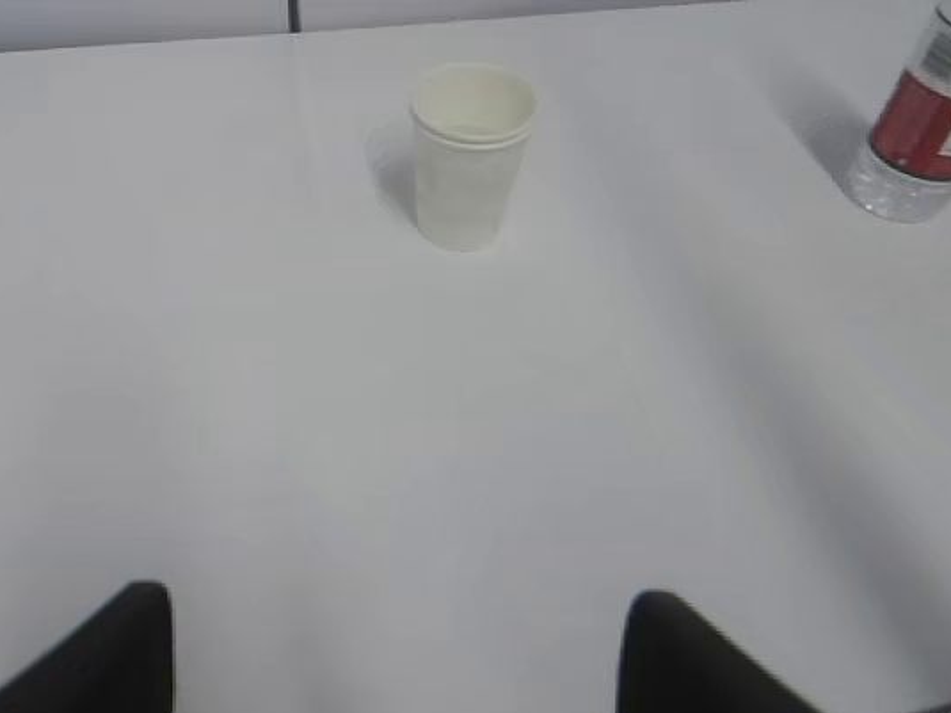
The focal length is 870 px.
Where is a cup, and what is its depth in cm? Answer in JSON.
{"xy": [473, 111], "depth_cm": 50.8}
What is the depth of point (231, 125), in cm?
58.9
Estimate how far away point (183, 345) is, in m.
0.455
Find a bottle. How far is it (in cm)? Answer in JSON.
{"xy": [905, 169], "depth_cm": 52.1}
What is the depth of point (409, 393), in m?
0.439
